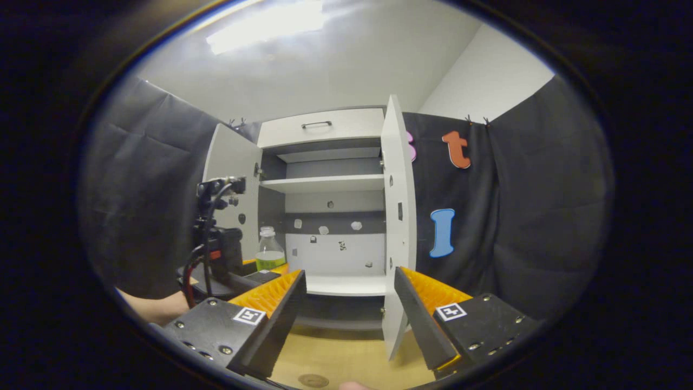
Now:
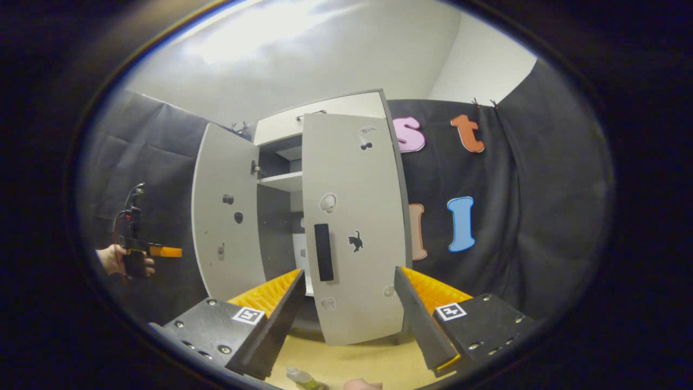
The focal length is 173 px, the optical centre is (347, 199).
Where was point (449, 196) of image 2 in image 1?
[433, 207]
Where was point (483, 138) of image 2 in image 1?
[470, 155]
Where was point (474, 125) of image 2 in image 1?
[464, 142]
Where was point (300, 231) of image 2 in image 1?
[293, 231]
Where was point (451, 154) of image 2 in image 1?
[438, 168]
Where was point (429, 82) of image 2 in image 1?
[423, 97]
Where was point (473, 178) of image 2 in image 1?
[457, 192]
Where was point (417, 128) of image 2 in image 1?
[410, 141]
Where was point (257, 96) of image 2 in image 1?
[255, 91]
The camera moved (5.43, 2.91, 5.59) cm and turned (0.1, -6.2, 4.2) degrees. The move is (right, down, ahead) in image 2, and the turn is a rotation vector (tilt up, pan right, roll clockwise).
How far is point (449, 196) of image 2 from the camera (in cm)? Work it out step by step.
Match in image 1: (433, 207)
Lens distortion: too large to triangulate
Estimated depth ≈ 75.2 cm
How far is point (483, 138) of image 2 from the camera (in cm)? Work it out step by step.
Match in image 1: (470, 155)
Lens distortion: too large to triangulate
Estimated depth ≈ 72.3 cm
